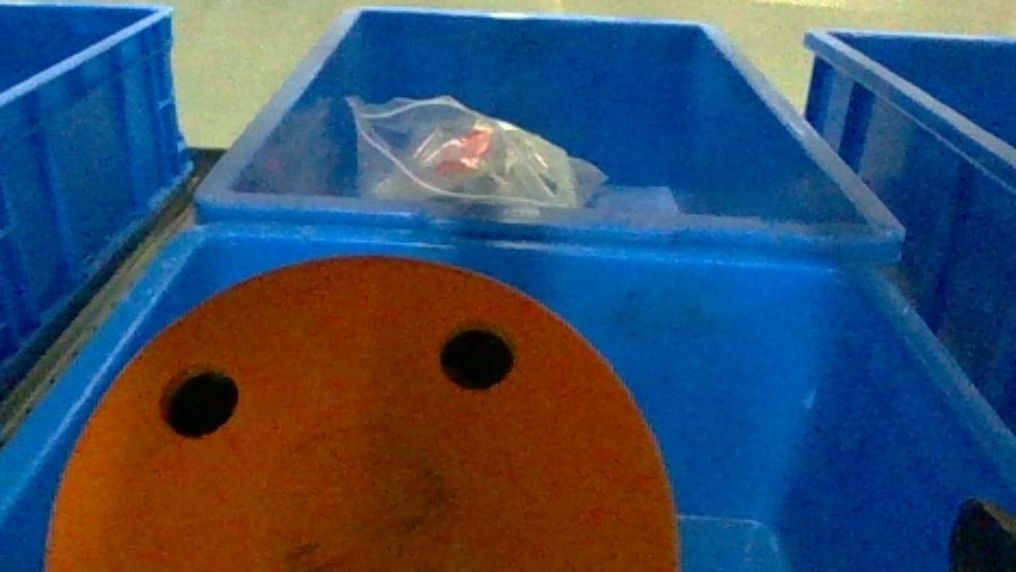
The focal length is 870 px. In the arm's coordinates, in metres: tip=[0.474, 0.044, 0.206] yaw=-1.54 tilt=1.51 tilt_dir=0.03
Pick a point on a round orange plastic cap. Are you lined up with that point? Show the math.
Round orange plastic cap: at (362, 534)
Where the gripper would land, going straight down: below the image
Offset right in the image ≈ -0.017 m
Offset up in the image ≈ -0.026 m, after correcting for the viewing angle (in raw pixels, the point is above the landing spot)
Image right, in the arm's axes = (cos(yaw), sin(yaw)) = (cos(-1.54), sin(-1.54)) = (0.031, -1.000)
Image up, in the arm's axes = (-sin(yaw), cos(yaw)) = (1.000, 0.031)
Move = offset right · image right + offset up · image up = -0.017 · (0.031, -1.000) + (-0.026) · (1.000, 0.031) = (-0.027, 0.016) m
New position = tip + move = (0.474, 0.044) + (-0.027, 0.016) = (0.447, 0.060) m
Distance to move = √((-0.027)² + 0.016²) = 0.031 m
Lined up (within 0.02 m)? 0.031 ≥ 0.02, so no
